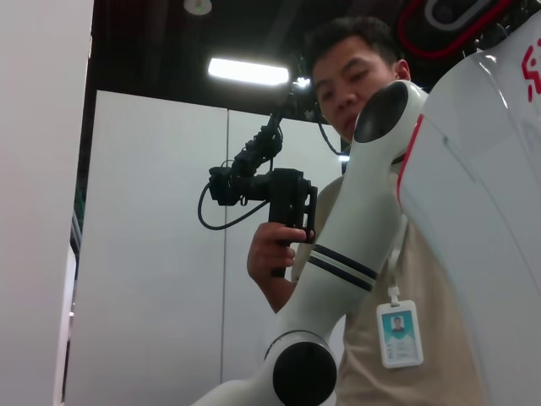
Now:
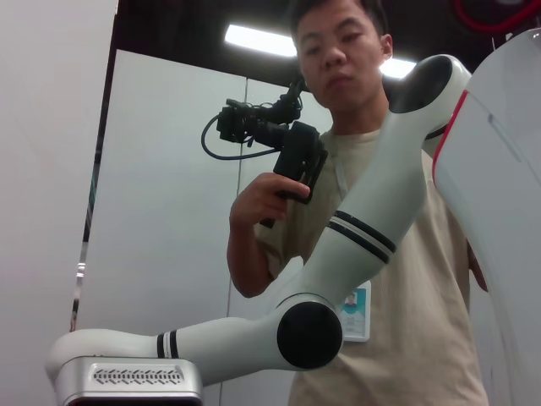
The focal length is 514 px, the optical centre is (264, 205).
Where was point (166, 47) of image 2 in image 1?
[150, 84]
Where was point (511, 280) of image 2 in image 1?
[477, 300]
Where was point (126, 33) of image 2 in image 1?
[107, 73]
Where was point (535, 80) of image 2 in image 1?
[482, 102]
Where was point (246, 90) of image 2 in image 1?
[228, 122]
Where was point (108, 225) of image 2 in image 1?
[96, 265]
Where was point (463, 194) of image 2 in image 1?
[427, 216]
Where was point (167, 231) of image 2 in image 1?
[156, 267]
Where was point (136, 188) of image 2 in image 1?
[122, 226]
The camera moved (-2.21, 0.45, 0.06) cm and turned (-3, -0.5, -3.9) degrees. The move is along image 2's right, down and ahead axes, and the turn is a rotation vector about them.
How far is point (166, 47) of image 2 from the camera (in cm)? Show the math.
Match in image 1: (150, 84)
Lens distortion: small
Without the rotation = (150, 84) rotated by (3, 0.5, 3.9) degrees = (163, 48)
Parallax in x = 163 - 166 = -3 px, too small to triangulate
Depth by eye: about 339.6 cm
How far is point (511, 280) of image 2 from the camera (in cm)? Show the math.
Match in image 1: (477, 300)
Lens distortion: small
Without the rotation = (477, 300) rotated by (3, 0.5, 3.9) degrees = (474, 287)
Parallax in x = 474 - 511 = -37 px
Pixels from centre = 474 - 264 = 210 px
Depth = (focal length * move right - pixels from centre * move ahead) / parallax = (514 * (-2.21) - 210 * 0.06) / (-37) = (-1135.94 - 12.6) / (-37) = -1148.54 / (-37) = 31.0 cm
